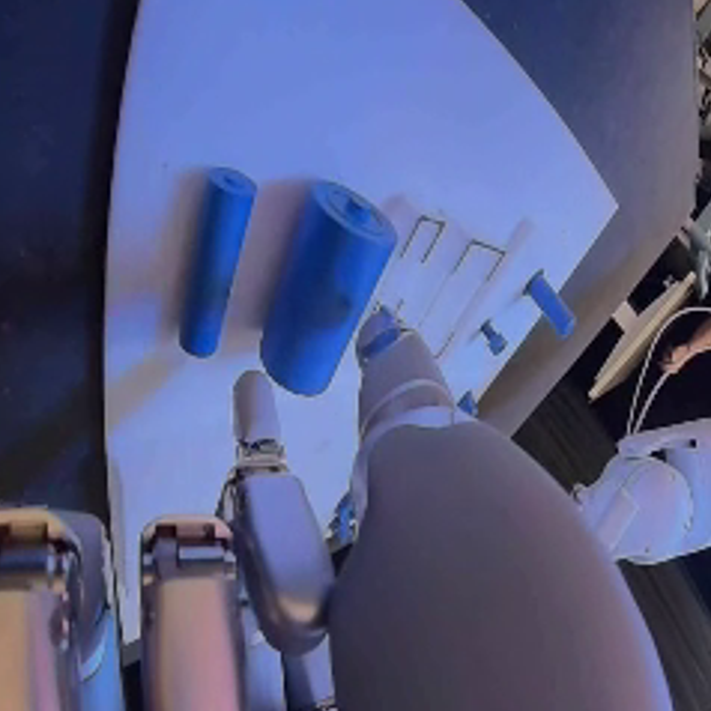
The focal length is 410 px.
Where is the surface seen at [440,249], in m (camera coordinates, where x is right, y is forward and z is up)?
(0.038, 0.182, 0.039)

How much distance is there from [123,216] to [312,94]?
0.200ft

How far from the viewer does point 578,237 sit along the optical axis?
1.021ft

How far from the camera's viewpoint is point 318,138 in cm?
12.7

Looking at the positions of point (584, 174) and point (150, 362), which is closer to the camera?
point (150, 362)

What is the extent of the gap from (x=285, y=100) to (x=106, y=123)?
0.162 feet

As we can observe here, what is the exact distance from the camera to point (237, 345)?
162mm

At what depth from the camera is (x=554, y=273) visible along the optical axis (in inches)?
12.87

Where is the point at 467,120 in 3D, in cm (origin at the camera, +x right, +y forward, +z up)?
(4.6, 16.1, 8.1)

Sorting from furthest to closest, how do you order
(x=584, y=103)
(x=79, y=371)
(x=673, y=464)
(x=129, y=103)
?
(x=673, y=464)
(x=584, y=103)
(x=79, y=371)
(x=129, y=103)

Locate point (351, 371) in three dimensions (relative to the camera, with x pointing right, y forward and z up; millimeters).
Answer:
(-3, 231, -8)

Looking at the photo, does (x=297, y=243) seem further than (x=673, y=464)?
No

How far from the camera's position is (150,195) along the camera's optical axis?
0.340ft

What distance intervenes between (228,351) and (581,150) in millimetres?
232

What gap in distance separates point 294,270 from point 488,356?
25.6 cm

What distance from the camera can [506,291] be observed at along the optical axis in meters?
0.284

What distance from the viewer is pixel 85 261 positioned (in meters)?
0.104

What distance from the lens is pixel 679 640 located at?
1652 millimetres

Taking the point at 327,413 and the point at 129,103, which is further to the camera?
the point at 327,413

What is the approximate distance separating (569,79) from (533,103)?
31 mm

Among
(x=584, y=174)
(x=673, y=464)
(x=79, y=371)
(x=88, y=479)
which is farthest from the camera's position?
(x=673, y=464)

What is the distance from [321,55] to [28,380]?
0.122 meters

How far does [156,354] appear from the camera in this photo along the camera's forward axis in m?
0.137
